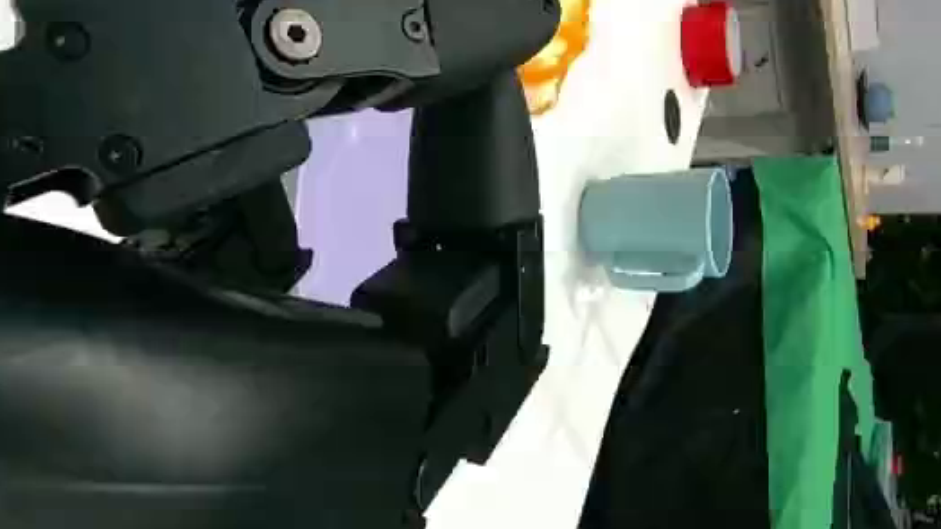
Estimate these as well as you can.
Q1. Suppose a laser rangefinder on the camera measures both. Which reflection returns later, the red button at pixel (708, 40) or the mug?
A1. the red button

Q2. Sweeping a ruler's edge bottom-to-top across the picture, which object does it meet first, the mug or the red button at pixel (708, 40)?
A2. the mug

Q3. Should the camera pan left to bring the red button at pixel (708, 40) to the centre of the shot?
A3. no

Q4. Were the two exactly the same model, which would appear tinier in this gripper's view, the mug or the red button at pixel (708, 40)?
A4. the red button

